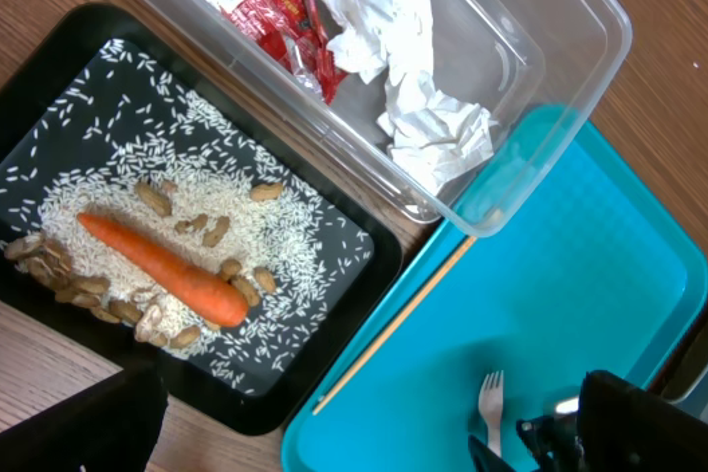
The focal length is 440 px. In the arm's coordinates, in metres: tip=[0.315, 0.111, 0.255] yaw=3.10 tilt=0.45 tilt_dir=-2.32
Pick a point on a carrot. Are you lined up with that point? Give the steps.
Carrot: pixel (205, 292)
Where the gripper would land: (273, 236)
Error right in the picture ≈ -0.050 m
Error up in the picture ≈ -0.035 m
Picture right, in the arm's axes = (cos(yaw), sin(yaw)) = (cos(3.10), sin(3.10)) = (-0.999, 0.042)
Picture up, in the arm's axes = (-sin(yaw), cos(yaw)) = (-0.042, -0.999)
Move = error right · picture right + error up · picture up = -0.050 · (-0.999, 0.042) + (-0.035) · (-0.042, -0.999) = (0.051, 0.033) m
New position = tip + move = (0.315, 0.111) + (0.051, 0.033) = (0.366, 0.144) m
Distance to move = √(0.051² + 0.033²) = 0.061 m
Lined up (within 0.02 m)? 0.061 ≥ 0.02, so no
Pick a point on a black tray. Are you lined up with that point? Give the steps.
Black tray: pixel (95, 23)
Where the gripper would land: (273, 236)
Error right in the picture ≈ -0.112 m
Error up in the picture ≈ 0.145 m
Picture right, in the arm's axes = (cos(yaw), sin(yaw)) = (cos(3.10), sin(3.10)) = (-0.999, 0.042)
Picture up, in the arm's axes = (-sin(yaw), cos(yaw)) = (-0.042, -0.999)
Move = error right · picture right + error up · picture up = -0.112 · (-0.999, 0.042) + 0.145 · (-0.042, -0.999) = (0.106, -0.150) m
New position = tip + move = (0.315, 0.111) + (0.106, -0.150) = (0.421, -0.039) m
Distance to move = √(0.106² + (-0.150)²) = 0.184 m
Lined up (within 0.02 m)? 0.184 ≥ 0.02, so no
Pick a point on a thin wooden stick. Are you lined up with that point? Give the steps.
Thin wooden stick: pixel (456, 256)
Where the gripper would land: (273, 236)
Error right in the picture ≈ 0.158 m
Error up in the picture ≈ -0.022 m
Picture right, in the arm's axes = (cos(yaw), sin(yaw)) = (cos(3.10), sin(3.10)) = (-0.999, 0.042)
Picture up, in the arm's axes = (-sin(yaw), cos(yaw)) = (-0.042, -0.999)
Move = error right · picture right + error up · picture up = 0.158 · (-0.999, 0.042) + (-0.022) · (-0.042, -0.999) = (-0.157, 0.029) m
New position = tip + move = (0.315, 0.111) + (-0.157, 0.029) = (0.158, 0.140) m
Distance to move = √((-0.157)² + 0.029²) = 0.160 m
Lined up (within 0.02 m)? 0.160 ≥ 0.02, so no
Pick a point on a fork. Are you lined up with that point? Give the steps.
Fork: pixel (492, 386)
Where the gripper would land: (273, 236)
Error right in the picture ≈ 0.199 m
Error up in the picture ≈ -0.149 m
Picture right, in the arm's axes = (cos(yaw), sin(yaw)) = (cos(3.10), sin(3.10)) = (-0.999, 0.042)
Picture up, in the arm's axes = (-sin(yaw), cos(yaw)) = (-0.042, -0.999)
Move = error right · picture right + error up · picture up = 0.199 · (-0.999, 0.042) + (-0.149) · (-0.042, -0.999) = (-0.193, 0.157) m
New position = tip + move = (0.315, 0.111) + (-0.193, 0.157) = (0.122, 0.268) m
Distance to move = √((-0.193)² + 0.157²) = 0.249 m
Lined up (within 0.02 m)? 0.249 ≥ 0.02, so no
